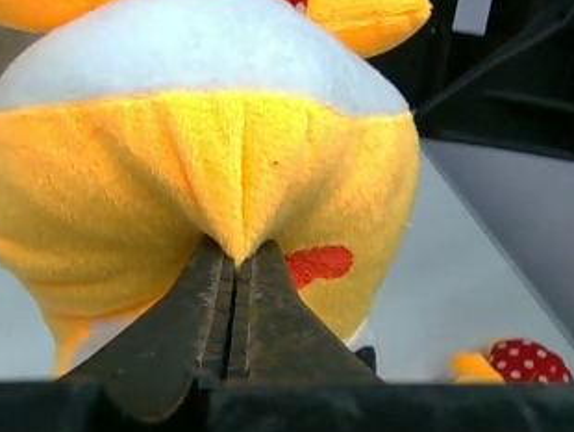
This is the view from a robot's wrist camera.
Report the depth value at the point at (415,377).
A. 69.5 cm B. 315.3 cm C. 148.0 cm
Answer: A.
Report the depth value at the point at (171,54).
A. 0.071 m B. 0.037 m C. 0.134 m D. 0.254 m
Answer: C.
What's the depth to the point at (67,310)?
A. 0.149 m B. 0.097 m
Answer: A.
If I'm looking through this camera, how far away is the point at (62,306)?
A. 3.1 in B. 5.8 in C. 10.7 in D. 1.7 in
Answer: B.
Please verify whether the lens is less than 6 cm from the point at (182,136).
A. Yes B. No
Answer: B.
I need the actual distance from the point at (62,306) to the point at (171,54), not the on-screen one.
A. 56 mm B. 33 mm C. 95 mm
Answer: A.
